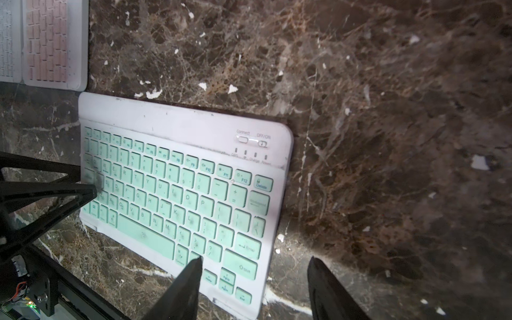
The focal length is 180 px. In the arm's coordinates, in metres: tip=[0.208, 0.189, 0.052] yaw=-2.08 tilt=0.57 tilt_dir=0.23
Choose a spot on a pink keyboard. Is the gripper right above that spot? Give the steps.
Pink keyboard: pixel (47, 12)
Spot straight below the gripper: (275, 236)
Offset right in the image: about -0.291 m
Offset up in the image: about 0.215 m
Image right, in the arm's axes = (cos(yaw), sin(yaw)) = (cos(-2.08), sin(-2.08)) = (-0.487, -0.873)
Image up, in the arm's axes = (-sin(yaw), cos(yaw)) = (0.873, -0.487)
Move = offset right * image right + offset up * image up = -0.291 * (-0.487, -0.873) + 0.215 * (0.873, -0.487) = (0.329, 0.149) m
Goal = tip + move = (0.208, 0.189) + (0.329, 0.149) = (0.537, 0.338) m
Length of the move = sqrt(0.329^2 + 0.149^2) = 0.361 m
Lined up (within 0.02 m)? 0.361 >= 0.02, so no
